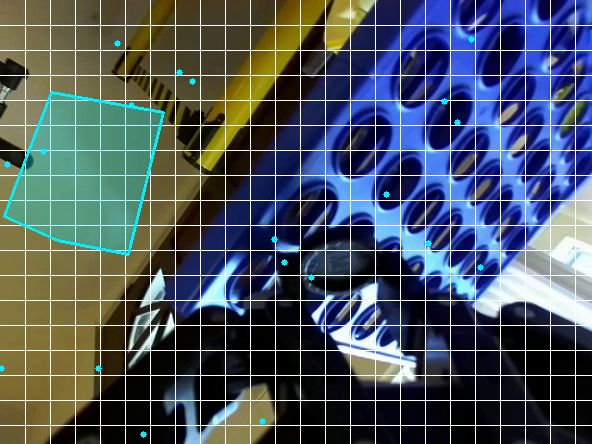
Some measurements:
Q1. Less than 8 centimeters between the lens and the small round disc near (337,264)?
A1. no

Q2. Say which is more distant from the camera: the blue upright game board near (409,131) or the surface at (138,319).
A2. the surface at (138,319)

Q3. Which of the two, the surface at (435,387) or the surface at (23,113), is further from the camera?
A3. the surface at (23,113)

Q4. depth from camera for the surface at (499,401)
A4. 8.4 centimeters

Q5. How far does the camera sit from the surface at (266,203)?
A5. 15.6 centimeters

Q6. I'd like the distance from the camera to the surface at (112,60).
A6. 166.2 centimeters

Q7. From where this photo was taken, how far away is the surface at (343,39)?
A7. 35.6 centimeters

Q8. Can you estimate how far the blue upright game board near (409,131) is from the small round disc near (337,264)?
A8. 5.8 centimeters

